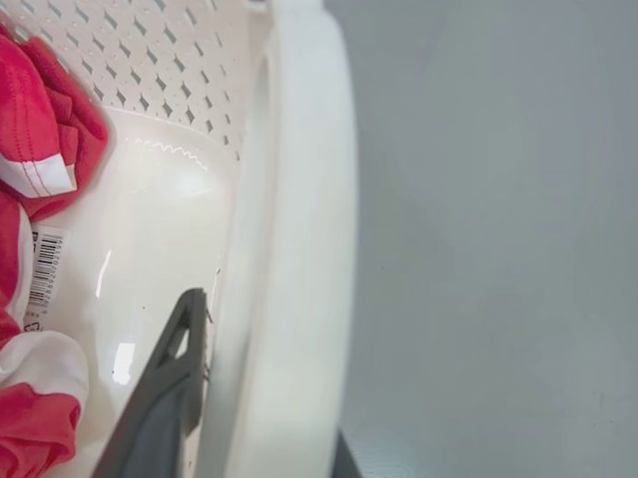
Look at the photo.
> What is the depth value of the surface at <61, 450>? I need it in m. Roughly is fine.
Close to 0.15 m.
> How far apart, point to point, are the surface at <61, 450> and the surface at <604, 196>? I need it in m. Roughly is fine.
Looks like 0.24 m.
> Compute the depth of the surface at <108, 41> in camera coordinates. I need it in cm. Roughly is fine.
15 cm.
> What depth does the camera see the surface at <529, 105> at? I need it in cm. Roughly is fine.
Depth: 22 cm.
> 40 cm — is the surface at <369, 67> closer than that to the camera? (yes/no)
yes
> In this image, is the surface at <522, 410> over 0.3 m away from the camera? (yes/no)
no
